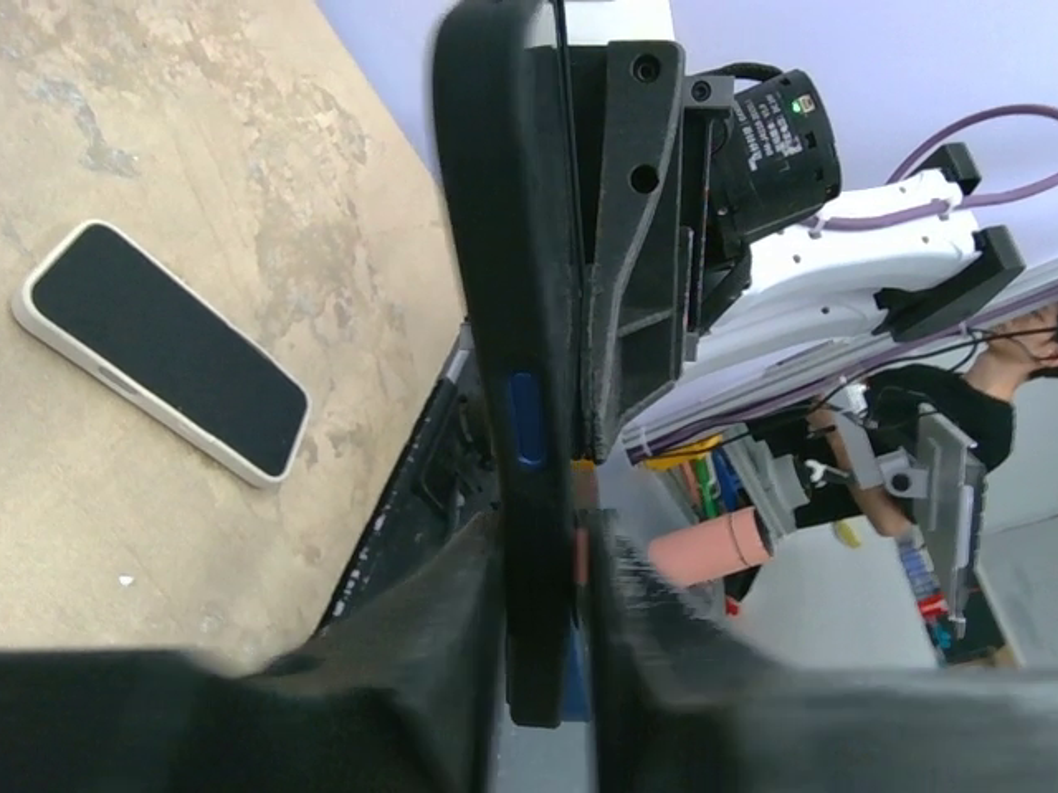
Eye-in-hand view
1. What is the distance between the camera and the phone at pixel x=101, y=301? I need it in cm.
Approximately 33.0 cm.
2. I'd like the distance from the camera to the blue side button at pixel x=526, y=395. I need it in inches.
That's 3.9 in.
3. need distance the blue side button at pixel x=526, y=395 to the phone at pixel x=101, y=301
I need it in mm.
Just about 321 mm.
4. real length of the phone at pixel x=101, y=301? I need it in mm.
Best guess, 148 mm.
